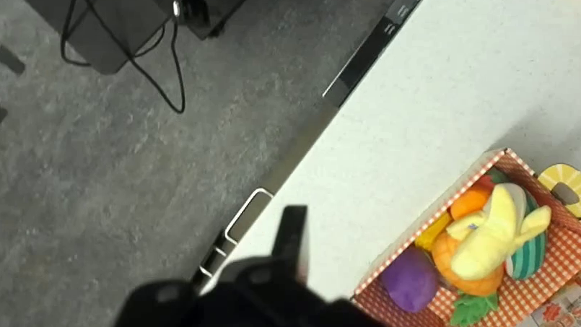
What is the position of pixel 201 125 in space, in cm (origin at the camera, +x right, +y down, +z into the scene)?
(-26.0, -11.3, 159.4)

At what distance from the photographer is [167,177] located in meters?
1.65

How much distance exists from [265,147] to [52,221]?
2.357ft

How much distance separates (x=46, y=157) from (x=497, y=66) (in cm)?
142.8

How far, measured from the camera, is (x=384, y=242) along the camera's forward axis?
0.74 metres

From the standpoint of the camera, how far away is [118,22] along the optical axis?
73.1 centimetres

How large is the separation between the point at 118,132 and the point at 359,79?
1086 mm

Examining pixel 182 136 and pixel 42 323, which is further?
pixel 42 323

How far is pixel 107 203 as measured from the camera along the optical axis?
169.9 centimetres

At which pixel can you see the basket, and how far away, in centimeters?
(562,254), 62.1 centimeters

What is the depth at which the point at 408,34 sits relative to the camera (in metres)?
0.66

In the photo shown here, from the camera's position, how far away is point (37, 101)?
1634 millimetres

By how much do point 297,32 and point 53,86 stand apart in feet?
2.39

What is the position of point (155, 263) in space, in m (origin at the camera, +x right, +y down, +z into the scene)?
(-0.423, 0.318, 1.737)

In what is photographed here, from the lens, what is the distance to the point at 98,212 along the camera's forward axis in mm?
1711

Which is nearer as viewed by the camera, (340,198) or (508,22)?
(508,22)

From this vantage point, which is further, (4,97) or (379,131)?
(4,97)

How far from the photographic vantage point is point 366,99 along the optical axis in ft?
2.25
